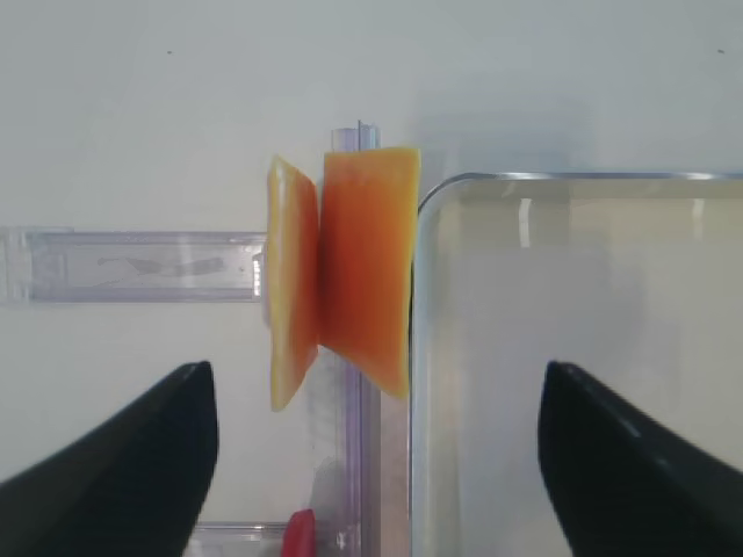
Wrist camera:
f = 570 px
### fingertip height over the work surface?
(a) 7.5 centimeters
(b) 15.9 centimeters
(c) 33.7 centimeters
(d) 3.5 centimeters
(b)

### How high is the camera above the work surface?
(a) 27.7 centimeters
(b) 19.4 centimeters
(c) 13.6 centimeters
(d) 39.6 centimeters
(a)

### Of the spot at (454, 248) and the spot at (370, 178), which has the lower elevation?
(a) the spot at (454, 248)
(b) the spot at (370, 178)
(a)

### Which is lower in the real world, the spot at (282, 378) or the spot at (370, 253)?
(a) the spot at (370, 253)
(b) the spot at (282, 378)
(a)

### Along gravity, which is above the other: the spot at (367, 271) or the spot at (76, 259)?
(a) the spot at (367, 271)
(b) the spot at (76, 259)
(a)

